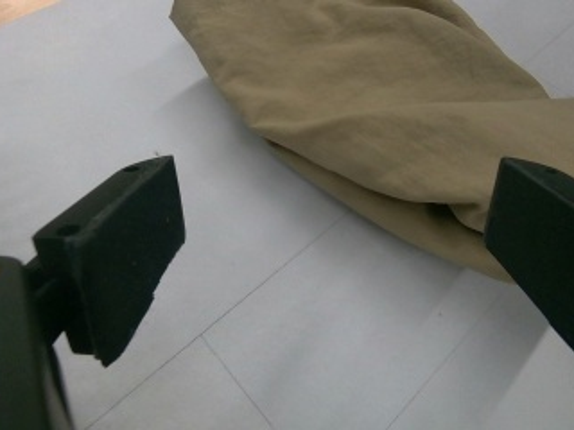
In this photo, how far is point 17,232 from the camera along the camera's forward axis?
22.3cm

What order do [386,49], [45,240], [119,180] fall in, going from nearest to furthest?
1. [45,240]
2. [119,180]
3. [386,49]

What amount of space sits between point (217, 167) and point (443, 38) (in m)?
0.151

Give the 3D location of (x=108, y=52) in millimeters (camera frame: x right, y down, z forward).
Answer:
(-135, -123, 299)

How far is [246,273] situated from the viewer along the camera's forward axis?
21.1 cm

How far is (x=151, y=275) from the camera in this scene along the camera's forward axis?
0.292ft

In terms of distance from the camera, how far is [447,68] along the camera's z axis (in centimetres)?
20.8

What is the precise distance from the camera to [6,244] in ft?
0.718

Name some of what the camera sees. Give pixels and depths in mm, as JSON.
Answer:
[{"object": "cloth", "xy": [393, 115], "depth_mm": 170}]

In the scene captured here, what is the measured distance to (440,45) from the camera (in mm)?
209

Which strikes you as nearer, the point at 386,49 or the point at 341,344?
the point at 341,344

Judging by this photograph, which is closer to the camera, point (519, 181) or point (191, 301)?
point (519, 181)

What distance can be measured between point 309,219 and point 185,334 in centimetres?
9.1

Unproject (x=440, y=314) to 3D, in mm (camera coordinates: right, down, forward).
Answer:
(81, 52, 200)

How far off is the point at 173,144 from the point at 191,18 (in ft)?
0.251

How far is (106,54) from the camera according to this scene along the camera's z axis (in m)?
0.299

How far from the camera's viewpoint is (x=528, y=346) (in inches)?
7.50

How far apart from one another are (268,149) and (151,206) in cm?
17.2
